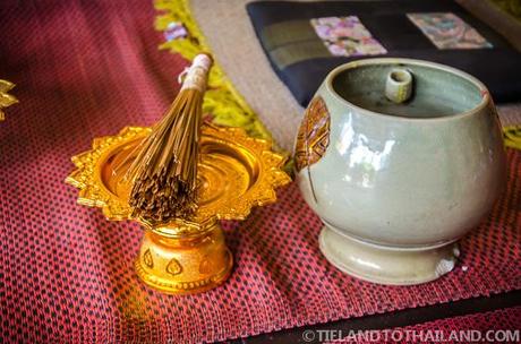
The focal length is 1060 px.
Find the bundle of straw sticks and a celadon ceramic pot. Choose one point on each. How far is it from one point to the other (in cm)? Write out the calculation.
Bundle of straw sticks: at (171, 154), depth ≈ 102.5 cm
Celadon ceramic pot: at (399, 165), depth ≈ 98.9 cm
Offset in the image plane ≈ 21.6 cm
Depth offset = 102.5 - 98.9 = 3.6 cm
Distance = √(offset in the image plane² + depth offset²) = √(21.6² + 3.6²) = 21.9 cm
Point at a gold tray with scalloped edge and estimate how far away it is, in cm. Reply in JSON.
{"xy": [218, 174], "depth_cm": 112.6}
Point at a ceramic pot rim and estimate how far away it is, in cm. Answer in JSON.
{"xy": [413, 62], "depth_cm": 110.3}
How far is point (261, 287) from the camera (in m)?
1.086
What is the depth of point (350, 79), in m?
1.104
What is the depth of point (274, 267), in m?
1.122
